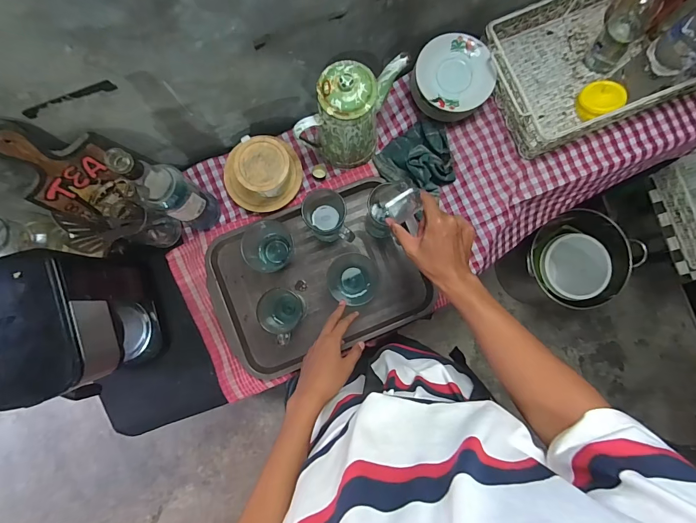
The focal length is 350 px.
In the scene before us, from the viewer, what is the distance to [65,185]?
0.585 meters

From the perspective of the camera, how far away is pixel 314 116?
0.603 m

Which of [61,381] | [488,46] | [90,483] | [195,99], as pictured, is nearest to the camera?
[61,381]

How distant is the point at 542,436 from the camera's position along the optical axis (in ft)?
1.223

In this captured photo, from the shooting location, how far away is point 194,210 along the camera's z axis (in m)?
0.634

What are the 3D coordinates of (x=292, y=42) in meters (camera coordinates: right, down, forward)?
(-0.088, -0.344, 0.555)

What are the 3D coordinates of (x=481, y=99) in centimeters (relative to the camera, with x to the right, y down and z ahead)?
(25.0, -30.3, 65.9)

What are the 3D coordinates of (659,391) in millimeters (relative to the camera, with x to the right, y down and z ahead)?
(1276, 531, 1445)

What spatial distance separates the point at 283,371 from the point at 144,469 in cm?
109.4

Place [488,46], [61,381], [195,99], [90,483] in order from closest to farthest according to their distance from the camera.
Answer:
1. [61,381]
2. [195,99]
3. [488,46]
4. [90,483]

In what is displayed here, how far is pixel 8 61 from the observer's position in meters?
0.415

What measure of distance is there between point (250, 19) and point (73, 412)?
63.38 inches

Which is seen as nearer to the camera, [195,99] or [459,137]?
[195,99]

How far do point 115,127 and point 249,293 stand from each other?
370mm

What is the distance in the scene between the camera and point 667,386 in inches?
56.95

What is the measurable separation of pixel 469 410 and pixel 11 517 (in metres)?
1.904

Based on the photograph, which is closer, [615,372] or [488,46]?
[488,46]

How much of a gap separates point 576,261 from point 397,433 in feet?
4.113

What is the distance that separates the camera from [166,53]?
489mm

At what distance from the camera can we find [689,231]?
3.378ft

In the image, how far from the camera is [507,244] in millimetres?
776

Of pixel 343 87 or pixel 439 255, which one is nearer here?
pixel 439 255

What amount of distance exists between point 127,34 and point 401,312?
612 millimetres
